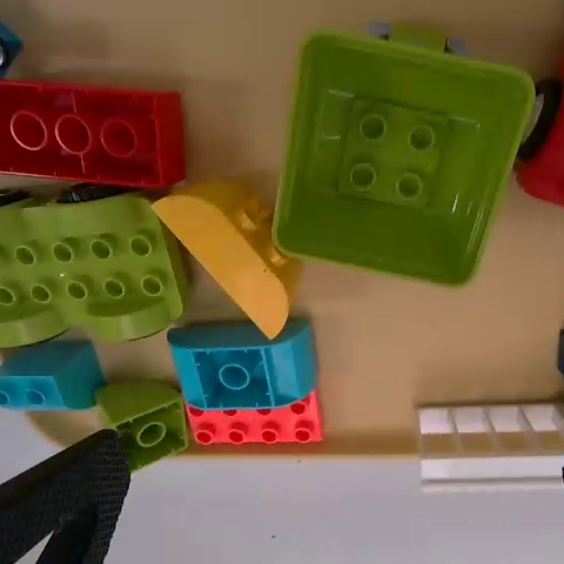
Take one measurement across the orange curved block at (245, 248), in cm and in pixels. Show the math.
Actual span: about 5.4 cm
Endpoints: (190, 186), (291, 300)
Span in pixels = sqrt((291 - 190)^2 + (300 - 186)^2) = 152 px
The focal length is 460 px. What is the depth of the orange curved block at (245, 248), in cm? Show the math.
Depth = focal length * actual span / span in pixels = 460 * 5.4 / 152 = 16.3 cm
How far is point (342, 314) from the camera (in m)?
0.204
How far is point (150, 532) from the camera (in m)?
0.276
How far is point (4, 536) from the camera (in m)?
0.062
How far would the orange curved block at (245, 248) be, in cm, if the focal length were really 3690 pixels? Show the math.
Depth = focal length * actual span / span in pixels = 3690 * 5.4 / 152 = 131.1 cm
